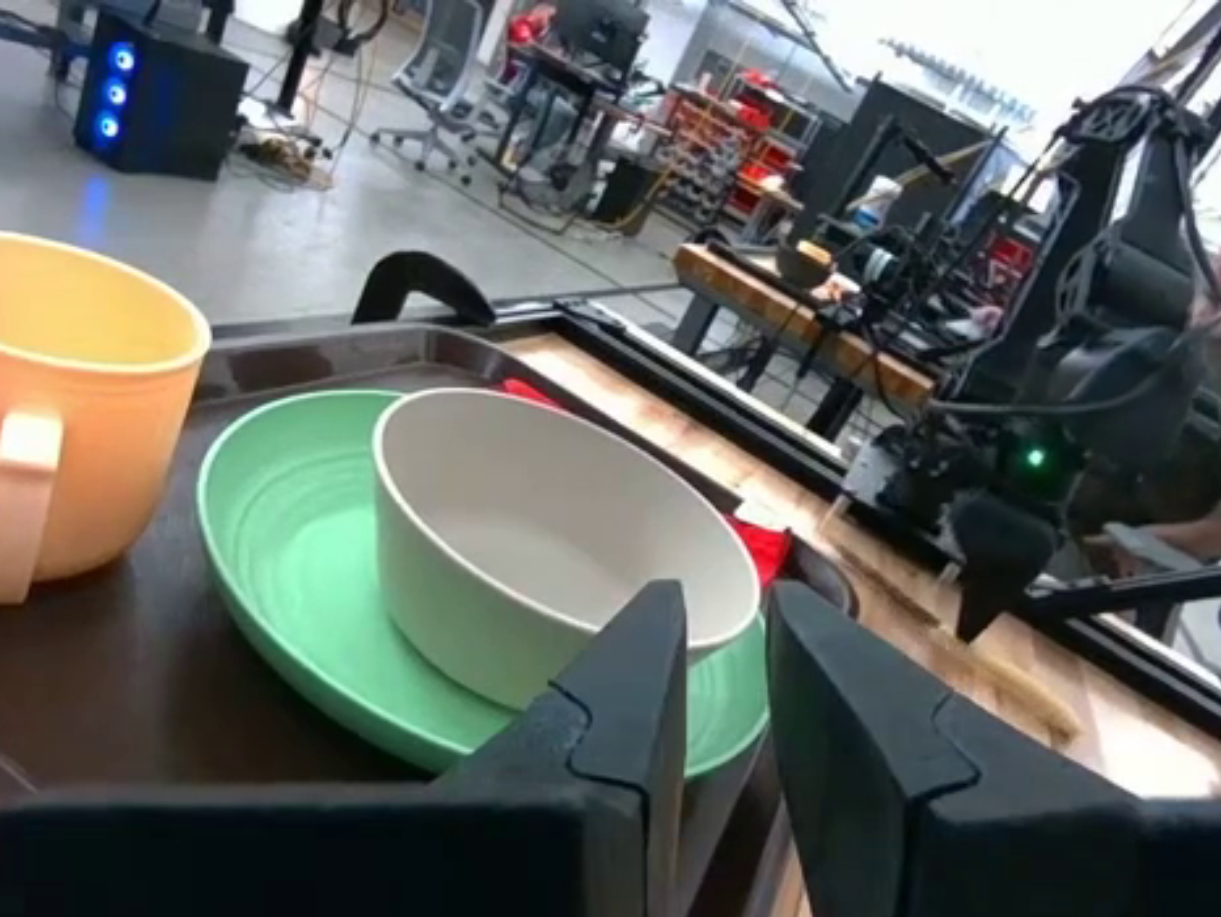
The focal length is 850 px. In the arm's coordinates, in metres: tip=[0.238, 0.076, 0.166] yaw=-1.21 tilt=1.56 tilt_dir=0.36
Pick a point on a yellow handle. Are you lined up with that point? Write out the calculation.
Yellow handle: at (32, 430)
Spot straight below the gripper: below the picture
Error right in the picture ≈ -0.156 m
Error up in the picture ≈ 0.117 m
Picture right, in the arm's axes = (cos(yaw), sin(yaw)) = (cos(-1.21), sin(-1.21)) = (0.353, -0.936)
Picture up, in the arm's axes = (-sin(yaw), cos(yaw)) = (0.936, 0.353)
Move = error right × picture right + error up × picture up = -0.156 × (0.353, -0.936) + 0.117 × (0.936, 0.353) = (0.054, 0.187) m
Goal = tip + move = (0.238, 0.076) + (0.054, 0.187) = (0.292, 0.263) m
Length of the move = √(0.054² + 0.187²) = 0.195 m
Lined up (within 0.02 m)? 0.195 ≥ 0.02, so no
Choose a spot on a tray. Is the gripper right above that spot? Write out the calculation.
Tray: at (95, 685)
Spot straight below the gripper: below the picture
Error right in the picture ≈ -0.126 m
Error up in the picture ≈ 0.123 m
Picture right, in the arm's axes = (cos(yaw), sin(yaw)) = (cos(-1.21), sin(-1.21)) = (0.353, -0.936)
Picture up, in the arm's axes = (-sin(yaw), cos(yaw)) = (0.936, 0.353)
Move = error right × picture right + error up × picture up = -0.126 × (0.353, -0.936) + 0.123 × (0.936, 0.353) = (0.071, 0.161) m
Goal = tip + move = (0.238, 0.076) + (0.071, 0.161) = (0.309, 0.237) m
Length of the move = √(0.071² + 0.161²) = 0.176 m
Lined up (within 0.02 m)? 0.176 ≥ 0.02, so no
